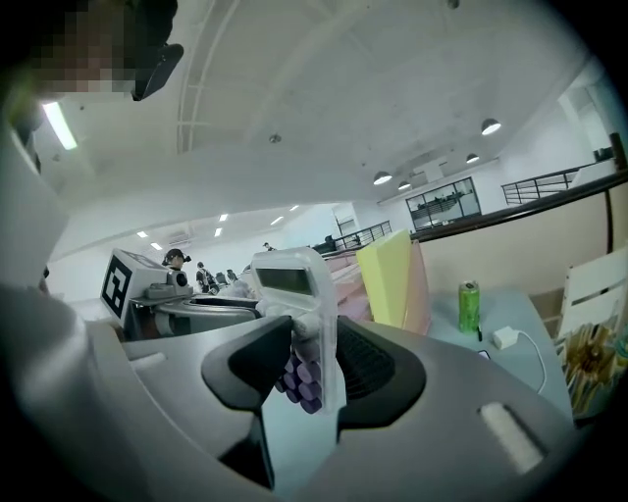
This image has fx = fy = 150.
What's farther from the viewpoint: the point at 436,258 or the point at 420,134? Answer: the point at 420,134
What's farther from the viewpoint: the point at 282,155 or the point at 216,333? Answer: the point at 282,155
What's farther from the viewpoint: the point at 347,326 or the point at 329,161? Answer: the point at 329,161
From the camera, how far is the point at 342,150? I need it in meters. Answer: 3.49 metres
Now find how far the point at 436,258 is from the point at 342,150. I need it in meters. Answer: 3.93 metres
